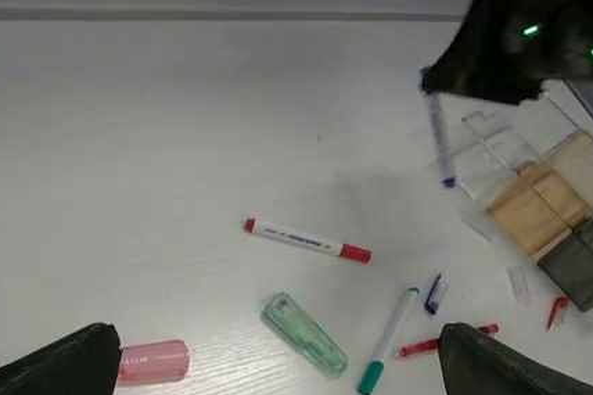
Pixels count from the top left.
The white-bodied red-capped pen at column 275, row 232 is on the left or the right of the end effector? left
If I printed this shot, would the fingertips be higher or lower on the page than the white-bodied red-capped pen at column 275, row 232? lower
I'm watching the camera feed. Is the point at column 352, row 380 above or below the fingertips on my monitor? below
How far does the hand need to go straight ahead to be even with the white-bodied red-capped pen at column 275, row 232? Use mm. 261
